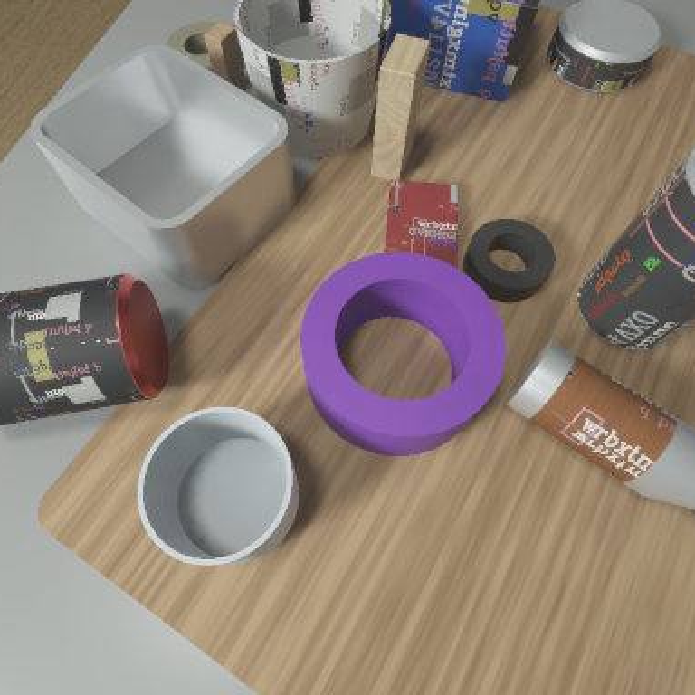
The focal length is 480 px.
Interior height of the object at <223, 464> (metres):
0.052
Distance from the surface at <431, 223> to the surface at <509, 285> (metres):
0.074
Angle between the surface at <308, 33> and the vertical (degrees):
7
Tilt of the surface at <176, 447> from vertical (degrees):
0
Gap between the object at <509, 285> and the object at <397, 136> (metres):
0.078
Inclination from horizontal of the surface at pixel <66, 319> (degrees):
5
